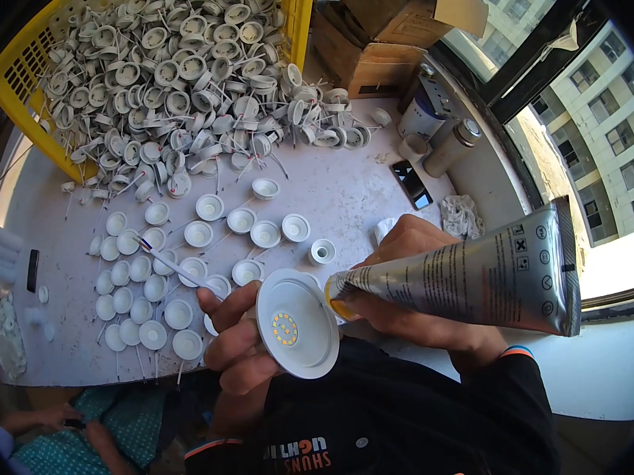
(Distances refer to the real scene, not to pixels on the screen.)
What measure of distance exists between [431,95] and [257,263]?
0.689 m

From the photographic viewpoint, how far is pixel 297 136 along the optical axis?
658 millimetres

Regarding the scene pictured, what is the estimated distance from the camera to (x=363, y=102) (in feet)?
2.666

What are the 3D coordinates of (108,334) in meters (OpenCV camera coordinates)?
(-0.552, 0.256, 0.425)

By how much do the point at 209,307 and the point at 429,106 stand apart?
72.9 cm

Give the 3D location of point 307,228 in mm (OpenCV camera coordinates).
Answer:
(-23, -22, 604)

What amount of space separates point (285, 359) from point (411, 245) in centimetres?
8.9

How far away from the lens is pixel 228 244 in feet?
1.892

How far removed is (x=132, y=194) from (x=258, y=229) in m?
0.428

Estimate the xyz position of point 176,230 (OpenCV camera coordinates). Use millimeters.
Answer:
(-372, -20, 567)

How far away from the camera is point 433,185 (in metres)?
0.731

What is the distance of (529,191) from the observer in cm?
50.5

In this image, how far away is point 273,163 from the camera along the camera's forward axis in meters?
0.655

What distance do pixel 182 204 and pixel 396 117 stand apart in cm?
78.4

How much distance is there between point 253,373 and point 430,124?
0.803 metres

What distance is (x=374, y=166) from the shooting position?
0.710 metres

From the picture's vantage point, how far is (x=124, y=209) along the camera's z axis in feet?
1.823

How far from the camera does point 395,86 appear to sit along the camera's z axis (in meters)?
0.767
